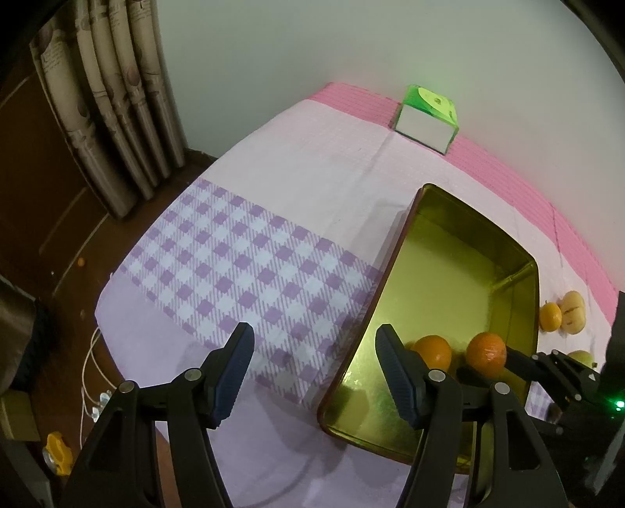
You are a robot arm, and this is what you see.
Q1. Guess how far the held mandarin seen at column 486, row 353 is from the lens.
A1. It's about 0.144 metres away.

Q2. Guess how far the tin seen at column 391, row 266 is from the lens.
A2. It's about 0.164 metres away.

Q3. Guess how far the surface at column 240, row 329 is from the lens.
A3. It's about 0.106 metres away.

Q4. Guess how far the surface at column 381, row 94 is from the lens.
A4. It's about 0.396 metres away.

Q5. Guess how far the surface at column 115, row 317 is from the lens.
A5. It's about 0.167 metres away.

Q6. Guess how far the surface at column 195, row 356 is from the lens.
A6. It's about 0.166 metres away.

